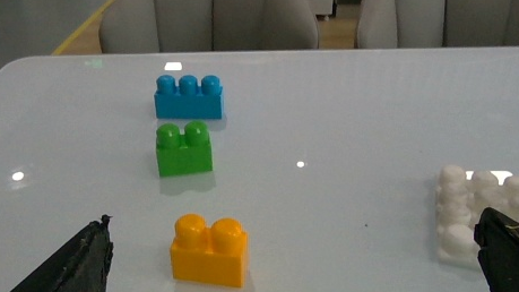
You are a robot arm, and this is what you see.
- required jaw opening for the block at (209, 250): 0.066 meters
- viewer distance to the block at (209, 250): 0.383 meters
